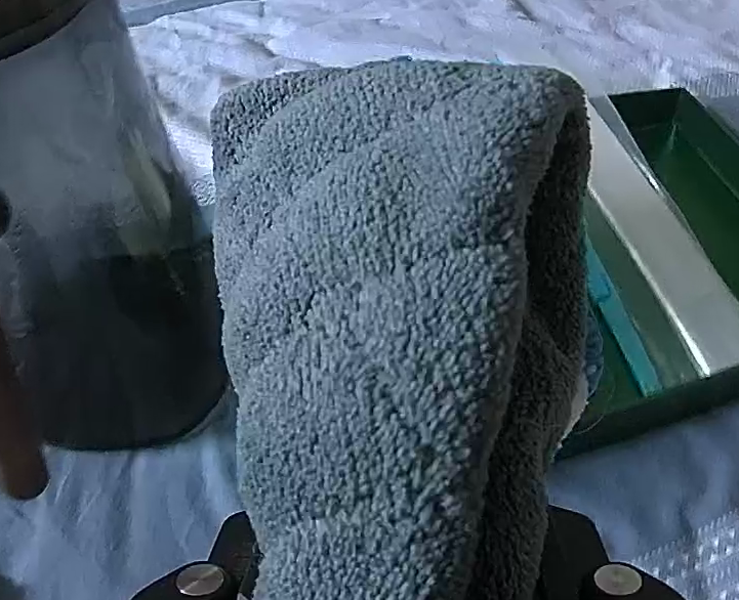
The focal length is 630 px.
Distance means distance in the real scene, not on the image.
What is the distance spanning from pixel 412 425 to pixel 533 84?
52 mm

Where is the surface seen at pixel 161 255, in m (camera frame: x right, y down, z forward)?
(-0.082, -0.018, 0.241)

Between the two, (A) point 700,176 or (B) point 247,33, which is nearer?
(A) point 700,176

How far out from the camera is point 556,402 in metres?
0.090

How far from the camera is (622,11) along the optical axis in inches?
21.29

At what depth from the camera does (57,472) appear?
271mm

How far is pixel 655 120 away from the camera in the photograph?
0.408 m

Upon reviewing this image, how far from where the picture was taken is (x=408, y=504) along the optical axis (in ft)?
0.212

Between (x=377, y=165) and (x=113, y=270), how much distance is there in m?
0.168

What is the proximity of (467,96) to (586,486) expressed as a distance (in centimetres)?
21.2

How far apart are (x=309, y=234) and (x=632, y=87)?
0.443 meters

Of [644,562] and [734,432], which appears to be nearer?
[644,562]

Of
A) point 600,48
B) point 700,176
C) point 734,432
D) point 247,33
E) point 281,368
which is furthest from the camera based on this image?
point 247,33

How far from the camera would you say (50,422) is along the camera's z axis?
26.3 cm

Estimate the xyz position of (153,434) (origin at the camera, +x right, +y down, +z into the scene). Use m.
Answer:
(-0.101, 0.062, 0.277)

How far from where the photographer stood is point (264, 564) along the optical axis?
2.90 inches

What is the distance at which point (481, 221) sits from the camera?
0.076m

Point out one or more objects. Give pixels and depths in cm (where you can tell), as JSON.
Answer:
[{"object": "fluffy blue-grey cloth", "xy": [388, 276], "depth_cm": 7.7}, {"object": "tall smoky glass jar", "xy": [40, 184]}]
